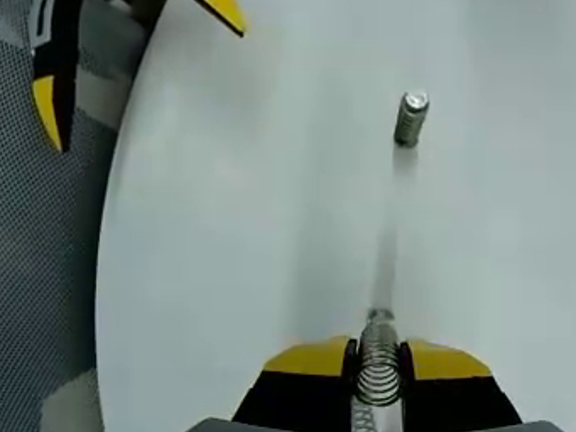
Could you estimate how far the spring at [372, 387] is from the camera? Around 10.5 cm.
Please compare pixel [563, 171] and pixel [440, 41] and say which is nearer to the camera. Pixel [563, 171] is closer to the camera.
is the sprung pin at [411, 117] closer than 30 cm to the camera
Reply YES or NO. YES
